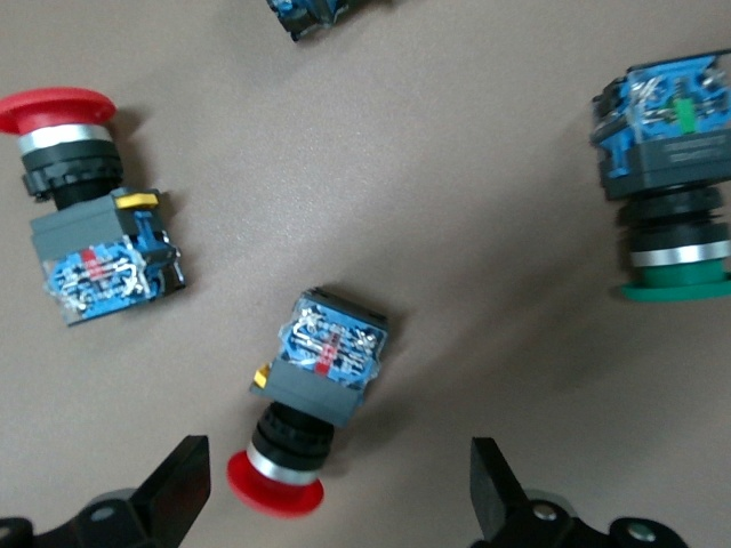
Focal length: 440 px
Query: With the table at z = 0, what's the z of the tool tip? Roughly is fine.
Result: approx. 0.02 m
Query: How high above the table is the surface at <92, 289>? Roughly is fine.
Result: approx. 0.03 m
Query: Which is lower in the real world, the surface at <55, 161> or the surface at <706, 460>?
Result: the surface at <706, 460>
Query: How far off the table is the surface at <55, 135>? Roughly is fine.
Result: approx. 0.03 m
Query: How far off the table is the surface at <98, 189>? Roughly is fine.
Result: approx. 0.02 m
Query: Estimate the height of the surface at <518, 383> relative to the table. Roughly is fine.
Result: approx. 0.00 m
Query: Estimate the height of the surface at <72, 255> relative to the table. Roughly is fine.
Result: approx. 0.03 m
